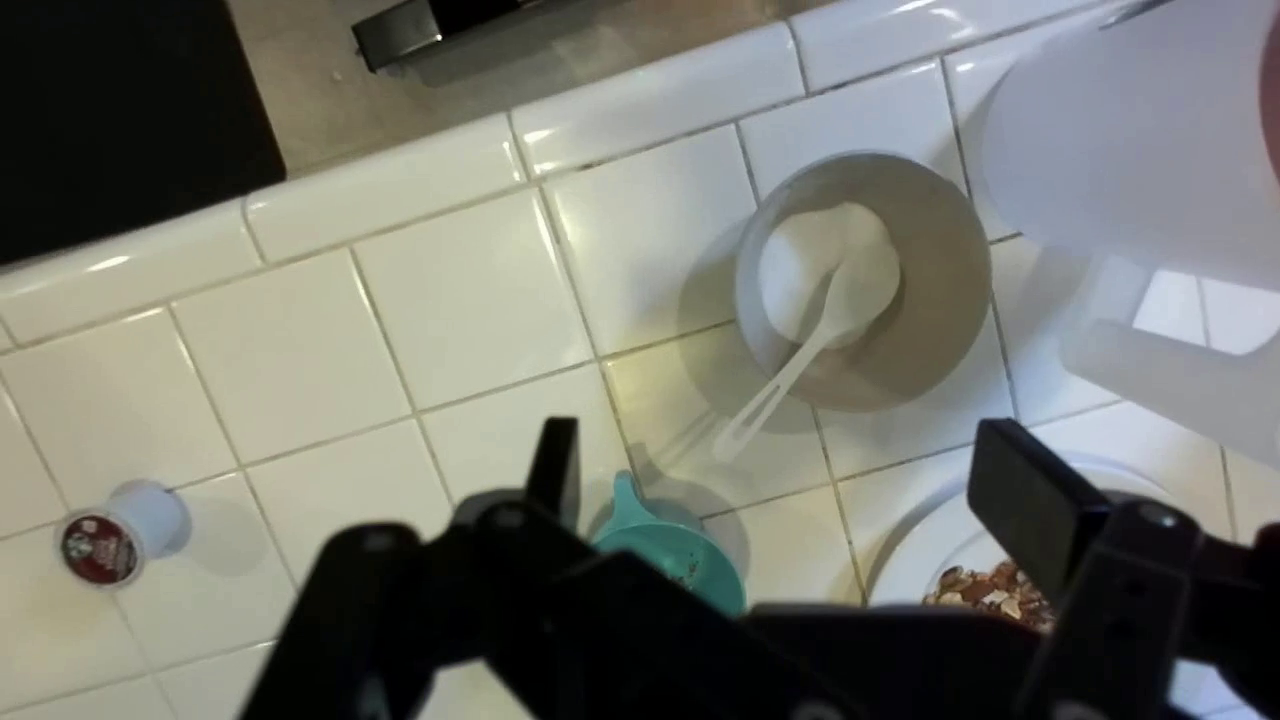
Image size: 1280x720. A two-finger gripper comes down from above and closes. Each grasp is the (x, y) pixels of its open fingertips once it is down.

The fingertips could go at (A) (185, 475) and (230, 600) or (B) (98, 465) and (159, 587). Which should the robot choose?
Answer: B

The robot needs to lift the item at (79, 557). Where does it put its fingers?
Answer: [[97, 479], [175, 571]]

